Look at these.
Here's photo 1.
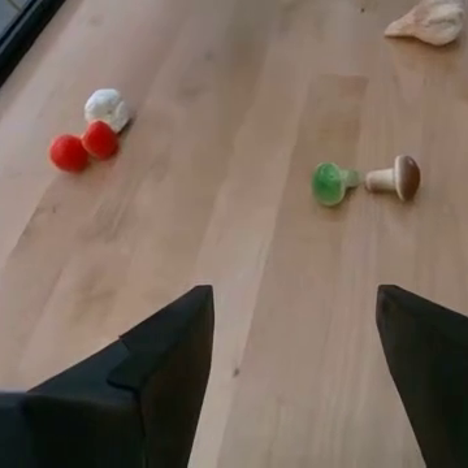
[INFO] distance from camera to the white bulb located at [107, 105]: 34.8 cm
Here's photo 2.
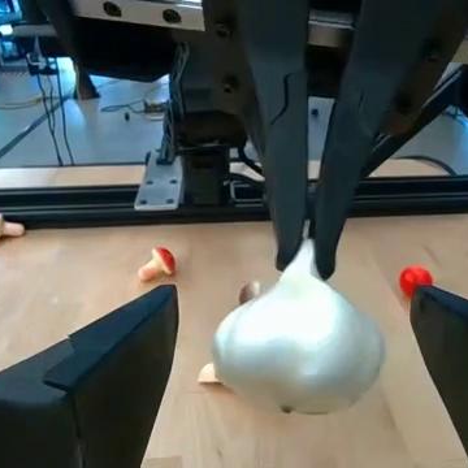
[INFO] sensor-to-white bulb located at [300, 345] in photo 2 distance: 8.3 cm
